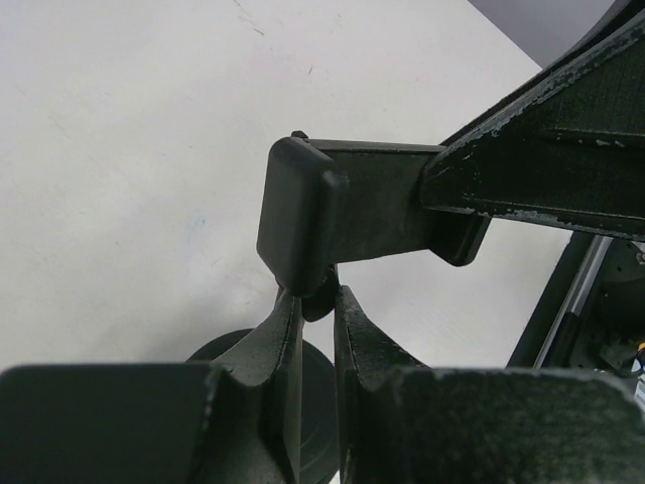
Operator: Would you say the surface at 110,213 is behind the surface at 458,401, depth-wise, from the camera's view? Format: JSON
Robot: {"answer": true}
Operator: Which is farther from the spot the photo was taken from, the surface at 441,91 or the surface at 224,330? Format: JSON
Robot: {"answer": "surface at 441,91"}
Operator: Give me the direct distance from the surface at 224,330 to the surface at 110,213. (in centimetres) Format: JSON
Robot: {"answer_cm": 13.1}
